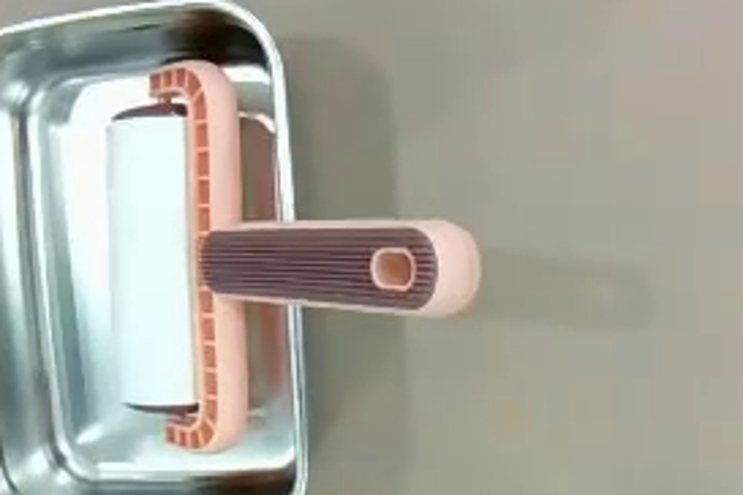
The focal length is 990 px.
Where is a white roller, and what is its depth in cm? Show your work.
Position in the image: (148, 145)
Edge pixels: (145, 118), (156, 406)
Size in pixels = √((156 − 145)² + (406 − 118)²) = 288 px
True size ≈ 9.9 cm
Distance = focal length × true size / size in pixels = 990 × 9.9 / 288 = 34.0 cm
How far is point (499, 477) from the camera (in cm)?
37.2
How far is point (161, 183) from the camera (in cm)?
32.4
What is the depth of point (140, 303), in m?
0.334
